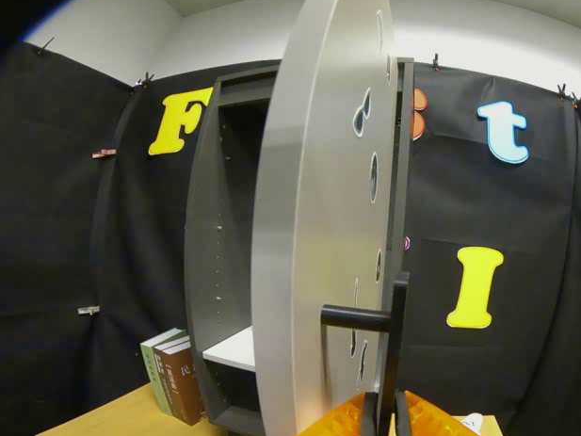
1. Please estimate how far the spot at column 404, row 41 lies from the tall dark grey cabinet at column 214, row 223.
91.1 cm
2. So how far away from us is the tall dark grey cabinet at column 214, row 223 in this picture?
60.5 cm
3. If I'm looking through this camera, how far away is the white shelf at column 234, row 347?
57.7 cm
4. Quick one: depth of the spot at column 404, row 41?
86.2 cm
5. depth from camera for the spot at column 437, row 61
81.4 cm
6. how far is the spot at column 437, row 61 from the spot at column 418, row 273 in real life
79.3 cm
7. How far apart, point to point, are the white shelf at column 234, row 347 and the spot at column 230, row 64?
109.5 cm
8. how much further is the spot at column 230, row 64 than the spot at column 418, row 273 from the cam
26.9 cm
